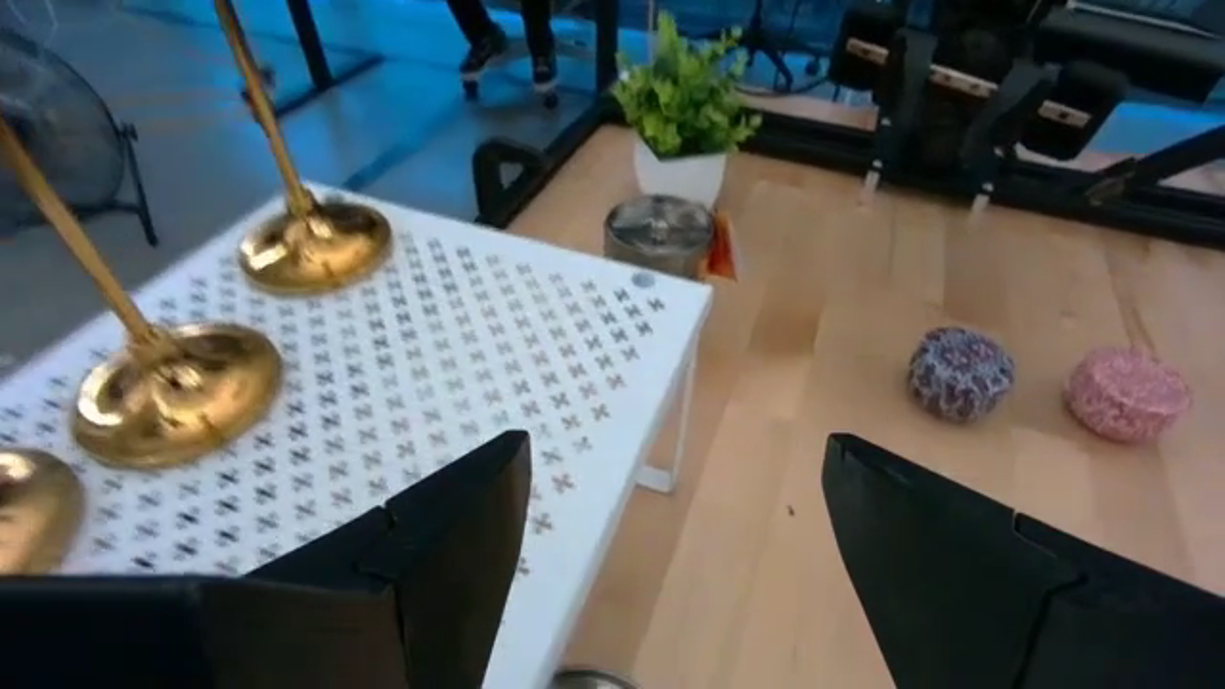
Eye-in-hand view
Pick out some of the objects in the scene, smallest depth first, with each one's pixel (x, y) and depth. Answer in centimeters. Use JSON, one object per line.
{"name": "gold metal stand", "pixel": [41, 498], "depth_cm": 18.6}
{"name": "gold metal stand", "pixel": [173, 397], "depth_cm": 21.1}
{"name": "white perforated metal rack", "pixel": [469, 333], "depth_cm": 25.9}
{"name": "gold metal stand", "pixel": [314, 245], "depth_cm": 27.5}
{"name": "pink yarn ball", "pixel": [1120, 395], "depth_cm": 40.5}
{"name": "purple yarn ball", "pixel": [956, 374], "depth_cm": 41.2}
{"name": "green potted plant", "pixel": [686, 110], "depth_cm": 51.2}
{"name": "black electric fan", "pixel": [66, 127], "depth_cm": 184.8}

